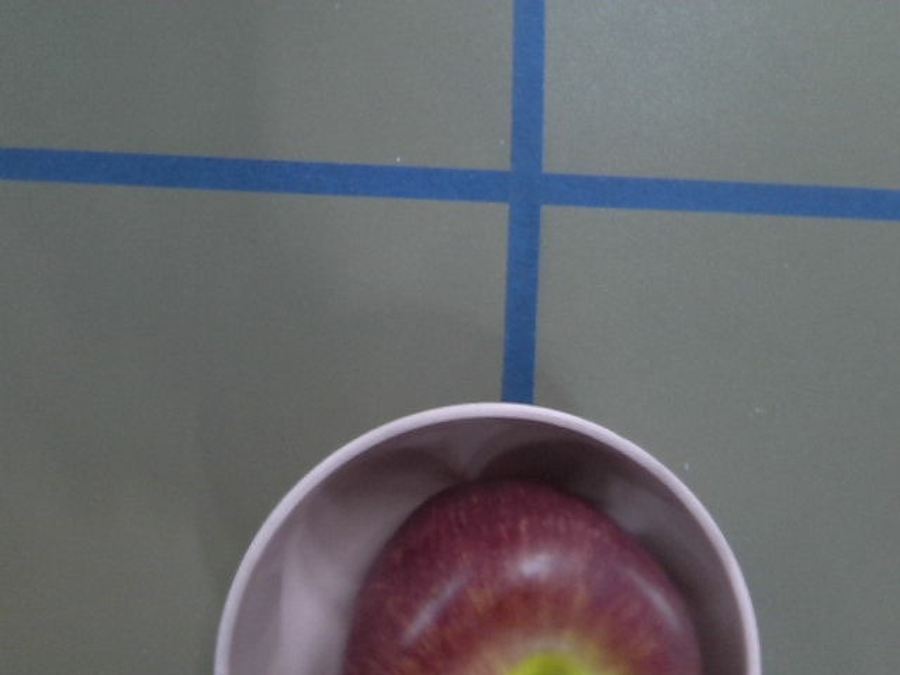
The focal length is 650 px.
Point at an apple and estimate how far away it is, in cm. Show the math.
Position in the image: (508, 577)
Opposite edges: (364, 577), (667, 577)
Span in the image = 667 − 364 = 303 px
Physical span ≈ 7.5 cm
Depth = focal length × physical span ÷ span in the image = 650 × 7.5 ÷ 303 = 16.1 cm
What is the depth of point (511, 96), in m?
0.202
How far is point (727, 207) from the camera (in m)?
0.203
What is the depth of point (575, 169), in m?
0.202
